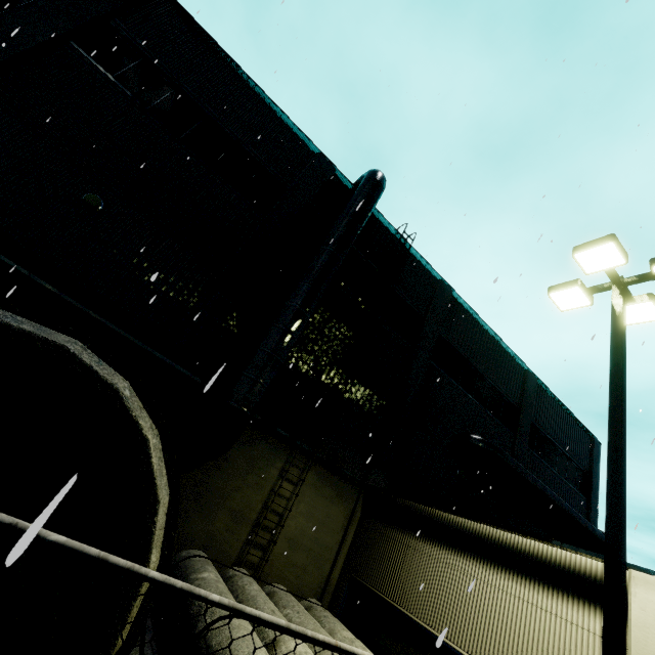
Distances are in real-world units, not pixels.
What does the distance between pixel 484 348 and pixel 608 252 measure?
11.4 m

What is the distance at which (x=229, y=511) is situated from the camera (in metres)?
9.02

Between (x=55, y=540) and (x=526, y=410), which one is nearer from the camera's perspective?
(x=55, y=540)

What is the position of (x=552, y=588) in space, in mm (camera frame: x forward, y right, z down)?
(6234, 4276, 4978)

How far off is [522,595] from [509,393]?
1246 centimetres

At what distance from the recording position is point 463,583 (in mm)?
7418

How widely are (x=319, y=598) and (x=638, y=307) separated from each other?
11.3 metres

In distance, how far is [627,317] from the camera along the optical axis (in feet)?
23.7

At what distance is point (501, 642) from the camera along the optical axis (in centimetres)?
631

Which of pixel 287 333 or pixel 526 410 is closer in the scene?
pixel 287 333

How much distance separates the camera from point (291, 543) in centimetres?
973

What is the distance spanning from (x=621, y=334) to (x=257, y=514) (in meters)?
9.70

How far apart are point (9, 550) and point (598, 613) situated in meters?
8.59

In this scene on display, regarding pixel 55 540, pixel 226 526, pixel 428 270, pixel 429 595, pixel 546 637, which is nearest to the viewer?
pixel 55 540

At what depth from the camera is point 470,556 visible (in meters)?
7.65

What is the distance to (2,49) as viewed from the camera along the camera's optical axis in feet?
26.8

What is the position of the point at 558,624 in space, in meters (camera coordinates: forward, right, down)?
(5.88, 4.15, 5.34)

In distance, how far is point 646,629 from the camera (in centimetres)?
498

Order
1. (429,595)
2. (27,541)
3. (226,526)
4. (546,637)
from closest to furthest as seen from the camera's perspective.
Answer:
(27,541) < (546,637) < (429,595) < (226,526)

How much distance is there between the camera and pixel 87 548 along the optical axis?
1254mm

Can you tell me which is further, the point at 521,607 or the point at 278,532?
the point at 278,532

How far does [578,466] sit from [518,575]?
17640mm

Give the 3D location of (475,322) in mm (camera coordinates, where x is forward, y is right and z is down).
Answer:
(17031, 7691, -240)
